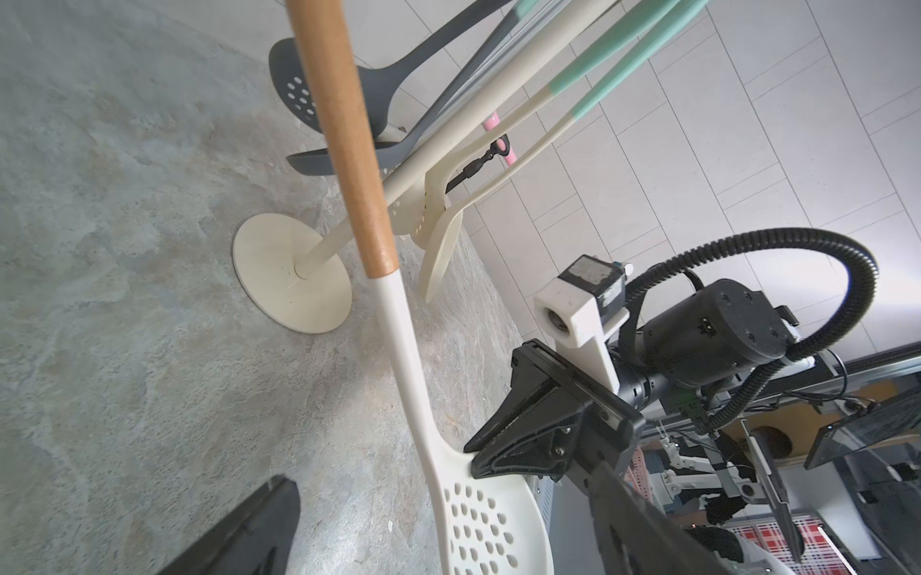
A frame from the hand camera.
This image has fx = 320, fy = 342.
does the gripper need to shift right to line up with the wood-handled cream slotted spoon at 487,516 yes
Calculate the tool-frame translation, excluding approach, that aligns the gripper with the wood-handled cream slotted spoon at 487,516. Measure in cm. right: 2.6, down: 12.5
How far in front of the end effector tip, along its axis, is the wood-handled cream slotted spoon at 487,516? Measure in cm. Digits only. 6.6
